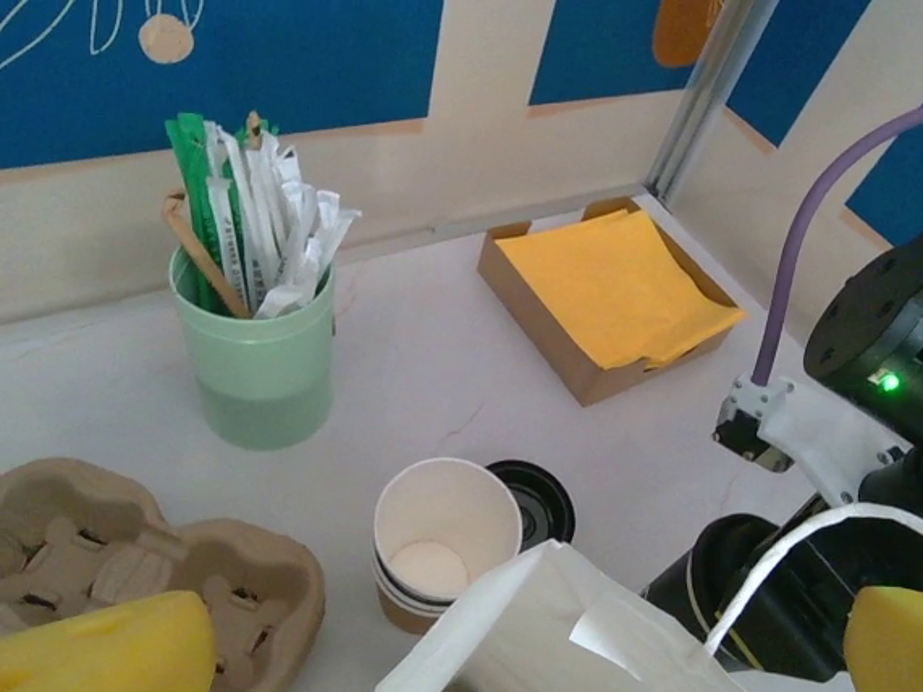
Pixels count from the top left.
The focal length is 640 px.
the bag near column 598, row 679 from gripper fingertips (inches): 8.9
